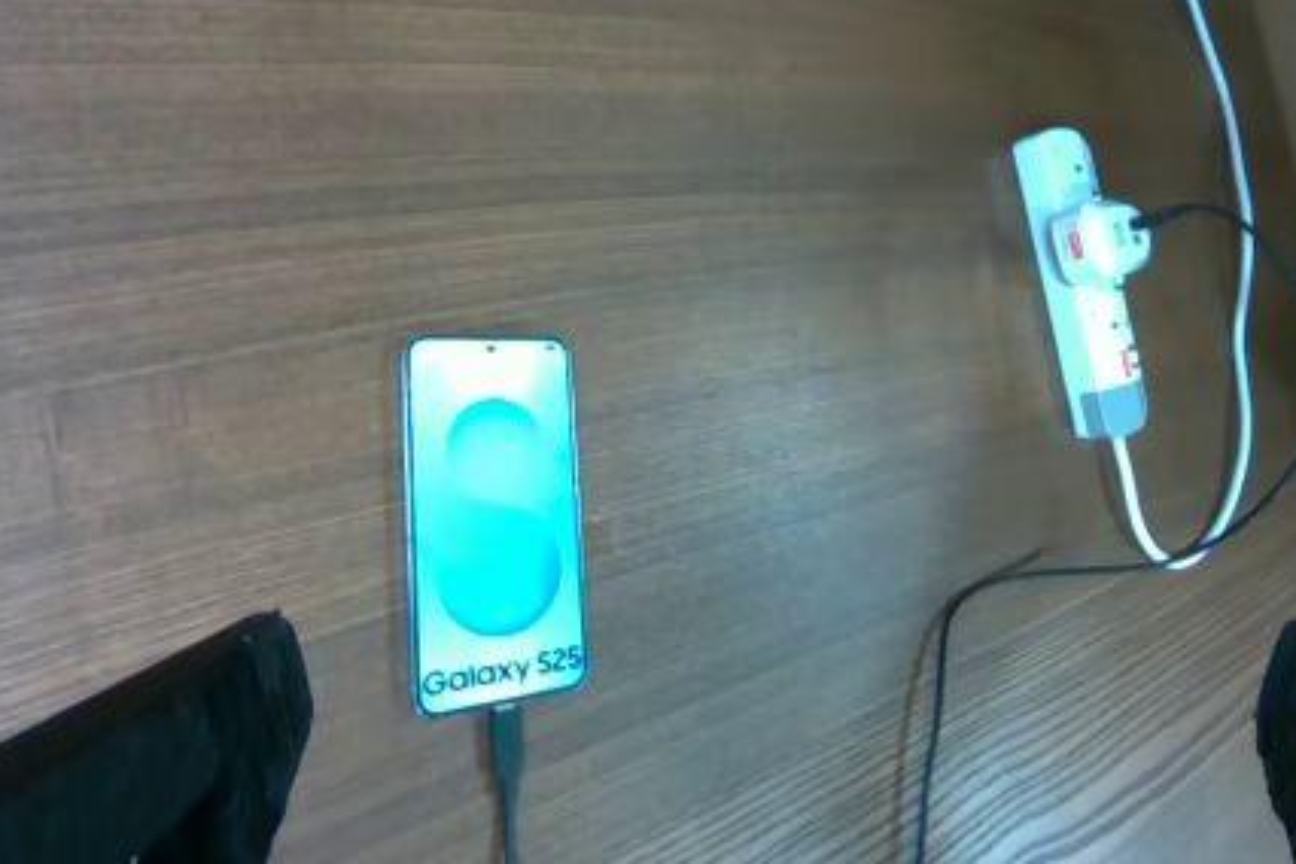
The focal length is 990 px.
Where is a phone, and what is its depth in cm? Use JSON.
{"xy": [497, 564], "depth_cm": 39.1}
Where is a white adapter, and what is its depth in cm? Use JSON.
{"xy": [1090, 244], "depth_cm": 60.5}
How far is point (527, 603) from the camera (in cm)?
39.4
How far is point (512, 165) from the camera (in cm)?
43.4
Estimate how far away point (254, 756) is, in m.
0.086
